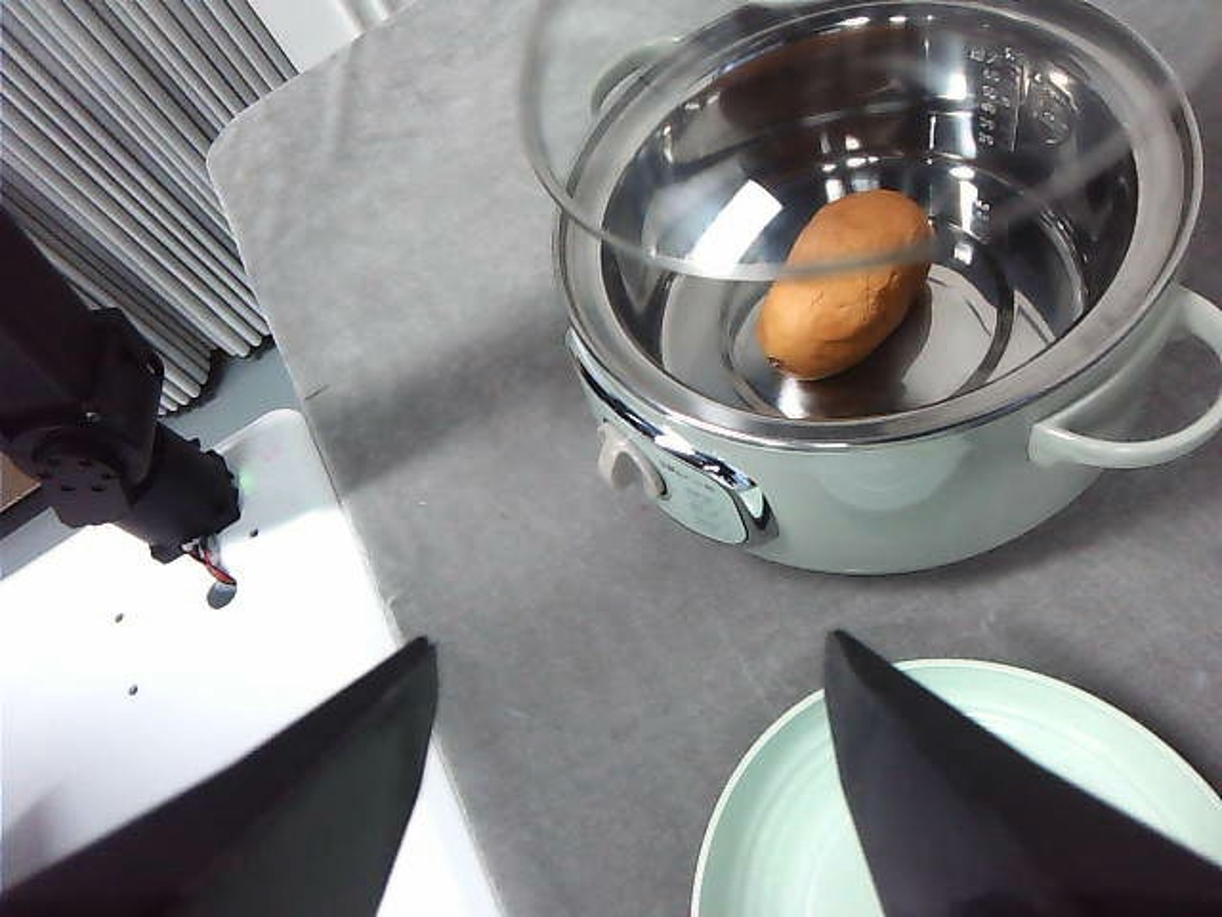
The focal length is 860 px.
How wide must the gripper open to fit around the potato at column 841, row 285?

Roughly 5.7 centimeters.

